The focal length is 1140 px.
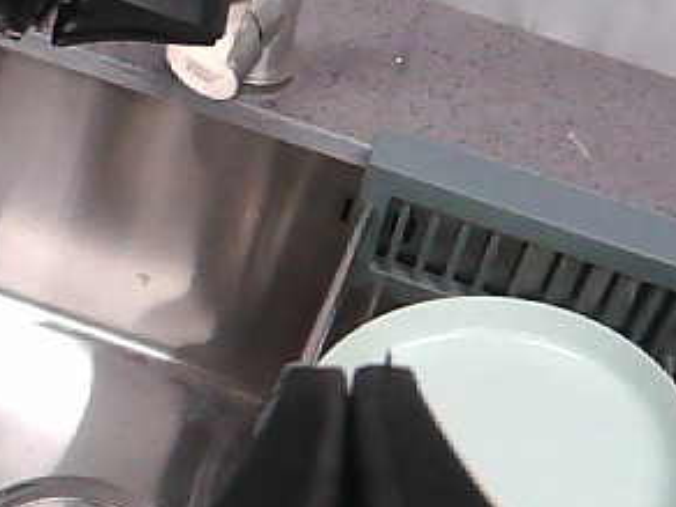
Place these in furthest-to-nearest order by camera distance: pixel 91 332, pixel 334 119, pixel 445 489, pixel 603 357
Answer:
pixel 91 332, pixel 334 119, pixel 603 357, pixel 445 489

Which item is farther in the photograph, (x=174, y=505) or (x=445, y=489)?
(x=174, y=505)

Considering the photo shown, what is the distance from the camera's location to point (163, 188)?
667 mm

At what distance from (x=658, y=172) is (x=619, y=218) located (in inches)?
2.42

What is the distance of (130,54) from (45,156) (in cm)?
8.7

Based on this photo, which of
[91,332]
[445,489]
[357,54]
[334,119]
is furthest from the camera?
[91,332]

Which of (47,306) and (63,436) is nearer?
(63,436)

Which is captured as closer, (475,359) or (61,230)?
(475,359)

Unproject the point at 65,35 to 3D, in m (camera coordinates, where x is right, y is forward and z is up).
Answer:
(-0.113, 0.478, 0.091)

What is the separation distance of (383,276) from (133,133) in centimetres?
16.2

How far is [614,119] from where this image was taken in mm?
678

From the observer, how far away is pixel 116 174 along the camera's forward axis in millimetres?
669

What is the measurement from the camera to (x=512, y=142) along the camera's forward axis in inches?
25.25

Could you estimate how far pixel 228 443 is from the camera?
2.345 ft

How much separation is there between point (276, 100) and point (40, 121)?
0.14 m

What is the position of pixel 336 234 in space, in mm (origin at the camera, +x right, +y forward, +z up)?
(0, 652, 10)

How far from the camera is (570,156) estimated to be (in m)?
0.64

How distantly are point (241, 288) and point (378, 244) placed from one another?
0.340 feet

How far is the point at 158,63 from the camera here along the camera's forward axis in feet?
2.08

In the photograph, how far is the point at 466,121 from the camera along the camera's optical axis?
648 mm

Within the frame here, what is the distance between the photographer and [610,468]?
1.757ft

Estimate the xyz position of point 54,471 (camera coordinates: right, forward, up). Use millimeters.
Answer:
(-163, 683, -125)

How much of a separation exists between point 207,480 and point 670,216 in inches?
12.10
